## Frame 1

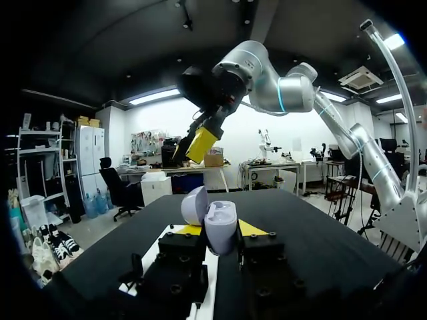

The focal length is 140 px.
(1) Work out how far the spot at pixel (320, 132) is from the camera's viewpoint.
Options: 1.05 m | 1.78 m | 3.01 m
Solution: 3.01 m
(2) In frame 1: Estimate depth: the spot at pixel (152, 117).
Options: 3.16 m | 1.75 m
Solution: 3.16 m
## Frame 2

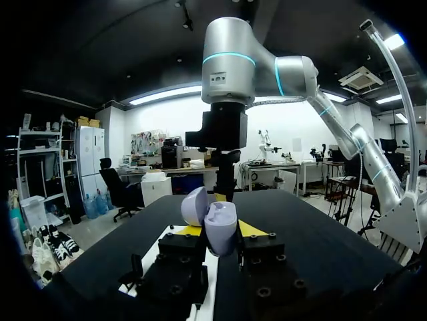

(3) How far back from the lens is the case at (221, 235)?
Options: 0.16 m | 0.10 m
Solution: 0.10 m
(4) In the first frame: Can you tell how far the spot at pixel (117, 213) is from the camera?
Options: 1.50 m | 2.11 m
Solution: 2.11 m
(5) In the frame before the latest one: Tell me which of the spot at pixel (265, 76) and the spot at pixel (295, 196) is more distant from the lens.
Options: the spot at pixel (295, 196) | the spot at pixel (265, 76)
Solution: the spot at pixel (295, 196)
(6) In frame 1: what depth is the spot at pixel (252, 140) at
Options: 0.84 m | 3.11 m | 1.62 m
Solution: 3.11 m
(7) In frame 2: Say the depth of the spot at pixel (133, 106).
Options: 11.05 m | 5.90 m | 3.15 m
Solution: 3.15 m
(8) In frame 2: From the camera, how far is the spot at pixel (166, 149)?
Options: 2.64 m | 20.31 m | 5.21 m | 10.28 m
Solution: 2.64 m
